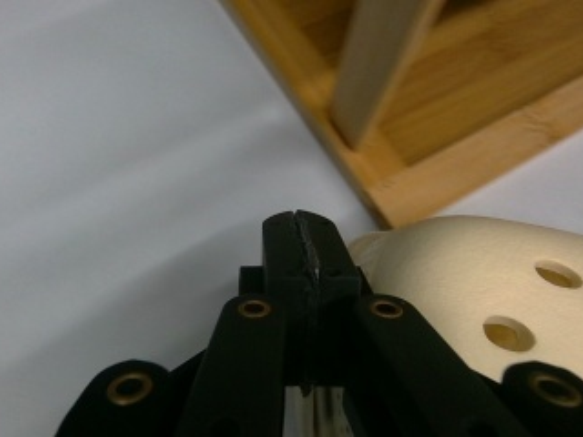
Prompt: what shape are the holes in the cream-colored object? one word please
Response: round

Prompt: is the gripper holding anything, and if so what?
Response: it doesn't seem to be holding anything

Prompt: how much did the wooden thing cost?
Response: i can't tell what the wooden thing cost from a photo.

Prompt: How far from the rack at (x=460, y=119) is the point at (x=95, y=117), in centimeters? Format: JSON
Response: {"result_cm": 15}

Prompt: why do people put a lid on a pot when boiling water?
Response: a lid traps the heat, so the water boils faster.

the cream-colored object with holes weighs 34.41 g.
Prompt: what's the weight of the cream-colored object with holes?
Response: 34.41 g

